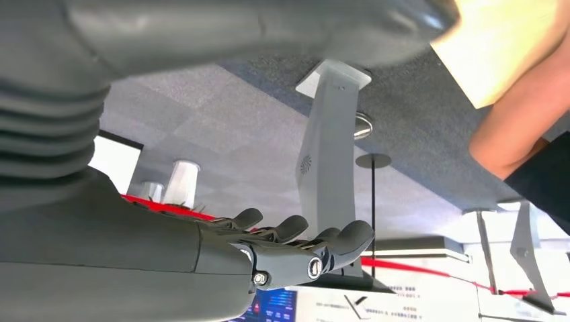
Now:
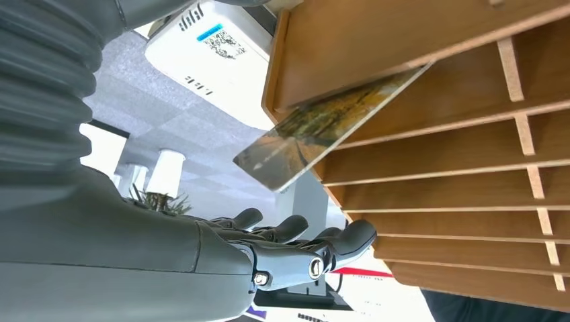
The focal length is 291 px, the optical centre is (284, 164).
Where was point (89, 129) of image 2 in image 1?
[101, 141]
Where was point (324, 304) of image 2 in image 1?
[364, 287]
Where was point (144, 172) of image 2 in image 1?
[160, 190]
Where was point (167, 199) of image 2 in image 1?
[183, 209]
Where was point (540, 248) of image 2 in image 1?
out of view
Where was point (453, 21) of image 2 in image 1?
out of view
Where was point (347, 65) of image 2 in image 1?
out of view
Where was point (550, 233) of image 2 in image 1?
out of view
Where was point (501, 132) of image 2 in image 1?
out of view
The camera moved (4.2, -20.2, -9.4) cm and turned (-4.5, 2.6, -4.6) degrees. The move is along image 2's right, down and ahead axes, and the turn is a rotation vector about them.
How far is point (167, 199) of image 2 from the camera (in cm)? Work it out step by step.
Same point in image 1: (183, 209)
Lens distortion: small
With the camera's turn undone = (183, 209) rotated by (4.5, -2.6, 4.6) degrees = (166, 178)
Shift in y = 178 - 199 = -21 px
Pixels from centre = 178 - 164 = 14 px
Depth = (focal length × move down - pixels from centre × move ahead) / shift = (291 × (-20.2) - 14 × (-9.4)) / (-21) = (-5878.2 - (-131.6)) / (-21) = -5746.6 / (-21) = 273.6 cm
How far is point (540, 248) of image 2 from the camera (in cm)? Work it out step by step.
Same point in image 1: out of view, so can't triangulate
Depth by eye ≈ 15.0 cm
